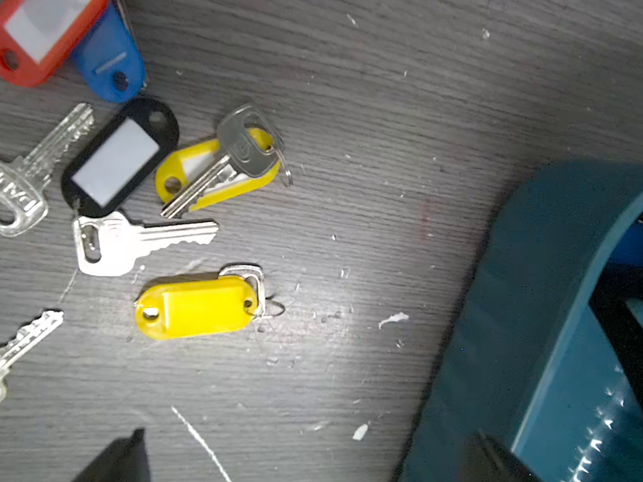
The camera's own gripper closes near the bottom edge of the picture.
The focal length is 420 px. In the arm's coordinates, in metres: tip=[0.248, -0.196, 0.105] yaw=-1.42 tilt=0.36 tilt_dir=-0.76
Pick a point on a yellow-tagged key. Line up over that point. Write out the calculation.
Yellow-tagged key: pixel (194, 308)
Where the gripper would land: (233, 302)
Error right in the picture ≈ -0.016 m
Error up in the picture ≈ -0.001 m
Picture right, in the arm's axes = (cos(yaw), sin(yaw)) = (cos(-1.42), sin(-1.42)) = (0.150, -0.989)
Picture up, in the arm's axes = (-sin(yaw), cos(yaw)) = (0.989, 0.150)
Move = error right × picture right + error up × picture up = -0.016 × (0.150, -0.989) + (-0.001) × (0.989, 0.150) = (-0.003, 0.016) m
Goal = tip + move = (0.248, -0.196) + (-0.003, 0.016) = (0.245, -0.180) m
Distance to move = √((-0.003)² + 0.016²) = 0.016 m
Lined up before moving (within 0.02 m)? 0.016 < 0.02, so yes
